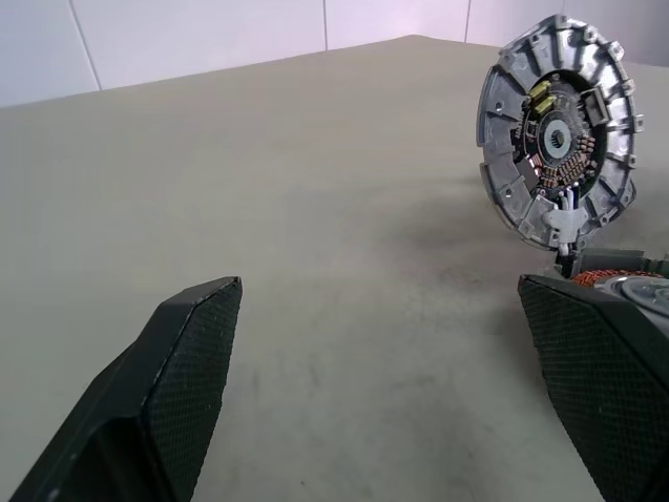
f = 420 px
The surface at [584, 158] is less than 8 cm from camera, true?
no
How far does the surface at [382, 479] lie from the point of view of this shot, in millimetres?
129 mm
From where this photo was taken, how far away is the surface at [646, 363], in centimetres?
6.1 cm
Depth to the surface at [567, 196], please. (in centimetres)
18.2 cm
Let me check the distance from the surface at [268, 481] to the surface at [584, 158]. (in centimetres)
18.4 cm
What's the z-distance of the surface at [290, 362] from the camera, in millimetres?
172 mm
